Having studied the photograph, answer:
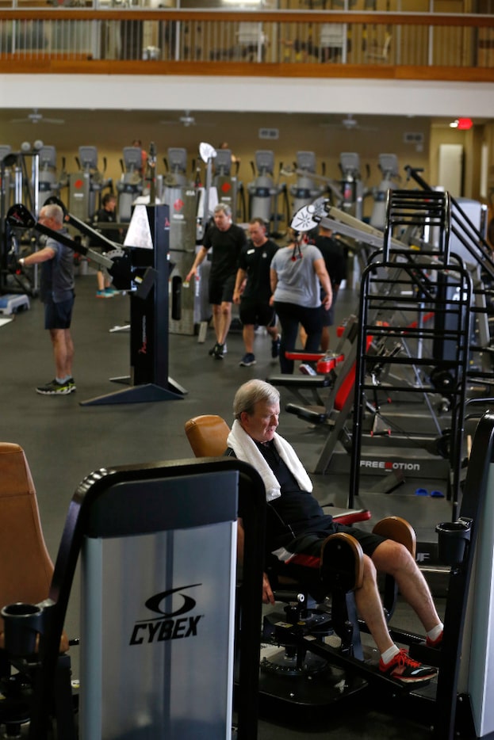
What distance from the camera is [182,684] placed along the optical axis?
2184mm

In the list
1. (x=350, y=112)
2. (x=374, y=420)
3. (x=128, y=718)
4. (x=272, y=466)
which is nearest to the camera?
(x=128, y=718)

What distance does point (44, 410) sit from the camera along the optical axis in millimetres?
7766

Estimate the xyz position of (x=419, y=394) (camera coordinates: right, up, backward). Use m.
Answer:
(1.43, -0.20, -8.45)

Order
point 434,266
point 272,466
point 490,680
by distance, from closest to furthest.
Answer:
point 490,680, point 272,466, point 434,266

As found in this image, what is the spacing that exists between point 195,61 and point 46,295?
1122cm

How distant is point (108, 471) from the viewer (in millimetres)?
2059

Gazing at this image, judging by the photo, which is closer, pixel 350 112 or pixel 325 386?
pixel 325 386

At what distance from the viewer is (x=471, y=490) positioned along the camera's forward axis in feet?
9.12

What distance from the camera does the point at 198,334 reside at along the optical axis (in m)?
11.8

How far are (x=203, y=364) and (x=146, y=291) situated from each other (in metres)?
2.14

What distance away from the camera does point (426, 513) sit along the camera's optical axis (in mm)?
4711

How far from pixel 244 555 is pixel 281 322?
6307mm

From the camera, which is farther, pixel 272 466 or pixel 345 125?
pixel 345 125

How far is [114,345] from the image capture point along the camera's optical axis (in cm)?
1102

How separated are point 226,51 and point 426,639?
16.5 metres

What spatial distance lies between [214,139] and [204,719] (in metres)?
20.0

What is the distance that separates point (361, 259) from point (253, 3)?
12.6m

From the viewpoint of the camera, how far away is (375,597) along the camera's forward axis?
3234 mm

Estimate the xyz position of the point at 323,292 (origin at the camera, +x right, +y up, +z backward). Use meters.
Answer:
(0.67, 0.67, -8.94)

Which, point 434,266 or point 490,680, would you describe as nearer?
point 490,680

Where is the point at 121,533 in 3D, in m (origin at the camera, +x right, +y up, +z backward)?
(-0.25, -0.33, -2.06)

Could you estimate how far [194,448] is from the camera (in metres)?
3.88
